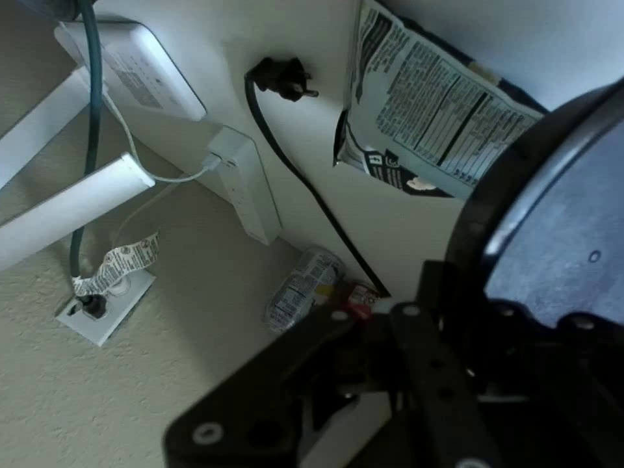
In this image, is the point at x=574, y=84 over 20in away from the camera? no
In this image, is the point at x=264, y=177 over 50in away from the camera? no
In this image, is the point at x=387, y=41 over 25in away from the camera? no
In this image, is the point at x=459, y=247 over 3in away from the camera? yes
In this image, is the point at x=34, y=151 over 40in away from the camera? no
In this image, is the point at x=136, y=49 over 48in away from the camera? no
